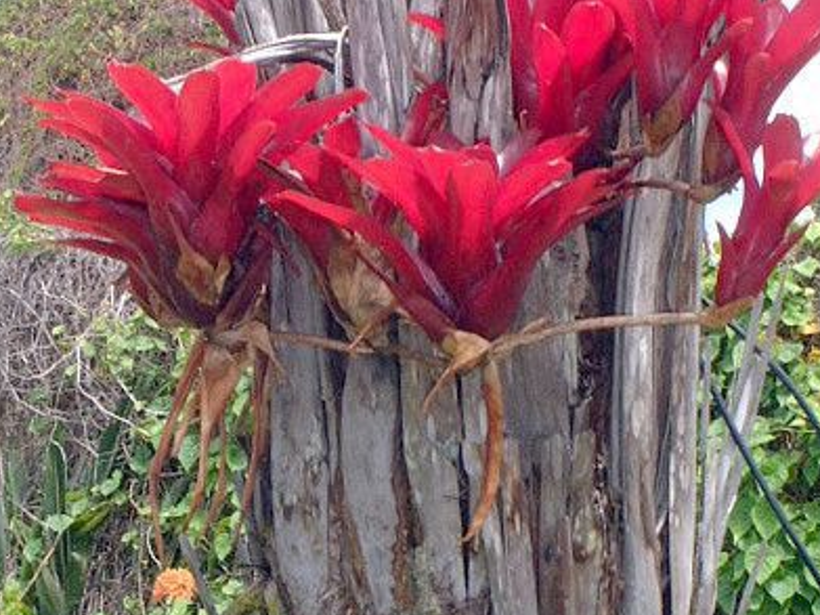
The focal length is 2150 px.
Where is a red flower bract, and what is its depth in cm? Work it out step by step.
Pixel: (460, 225)
Endpoints: (296, 229), (615, 196)
Apparent span = √((615 - 296)² + (229 - 196)²) = 321 px
Actual span ≈ 29.0 cm
Distance from the camera = focal length · actual span / apparent span = 2150 · 29.0 / 321 = 194.2 cm
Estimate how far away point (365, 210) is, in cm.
201.3
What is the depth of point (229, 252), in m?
2.046
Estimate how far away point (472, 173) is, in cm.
189.7
